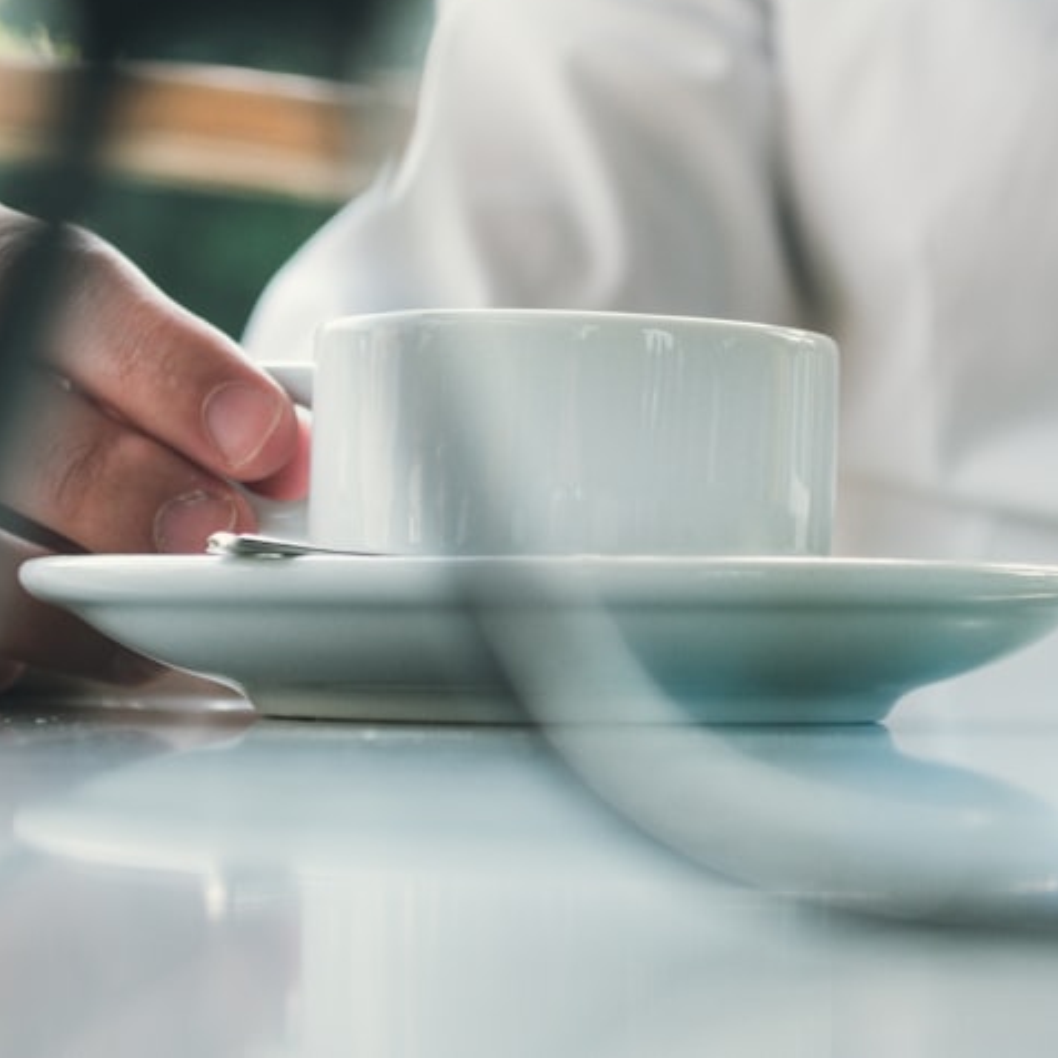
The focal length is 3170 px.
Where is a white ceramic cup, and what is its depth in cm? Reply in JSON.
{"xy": [567, 434], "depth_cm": 45.3}
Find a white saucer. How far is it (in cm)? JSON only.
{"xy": [645, 599], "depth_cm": 40.8}
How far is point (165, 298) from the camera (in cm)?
49.1
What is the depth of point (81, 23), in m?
0.45
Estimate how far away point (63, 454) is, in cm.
52.5
